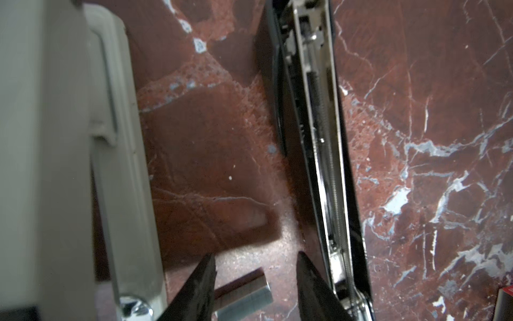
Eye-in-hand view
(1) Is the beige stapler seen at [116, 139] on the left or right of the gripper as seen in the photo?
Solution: left
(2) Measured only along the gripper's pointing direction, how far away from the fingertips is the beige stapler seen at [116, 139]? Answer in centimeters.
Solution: 1.2 centimeters
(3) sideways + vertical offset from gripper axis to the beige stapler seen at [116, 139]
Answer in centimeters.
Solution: 5.9 centimeters to the left, 6.0 centimeters up
